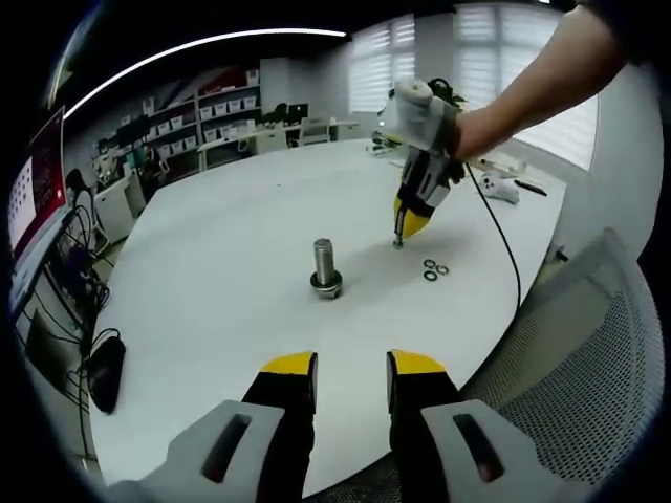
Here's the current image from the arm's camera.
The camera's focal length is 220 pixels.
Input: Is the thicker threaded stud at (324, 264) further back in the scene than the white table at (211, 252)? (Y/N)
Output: N
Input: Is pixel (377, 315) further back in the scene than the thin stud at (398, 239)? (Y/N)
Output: N
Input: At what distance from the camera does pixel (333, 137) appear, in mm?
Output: Close to 2814 mm.
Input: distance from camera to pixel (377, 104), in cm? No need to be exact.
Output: About 311 cm.
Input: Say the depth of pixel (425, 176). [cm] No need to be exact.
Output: Estimated at 25 cm.
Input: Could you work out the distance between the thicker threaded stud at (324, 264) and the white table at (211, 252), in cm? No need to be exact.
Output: Straight line: 23 cm.
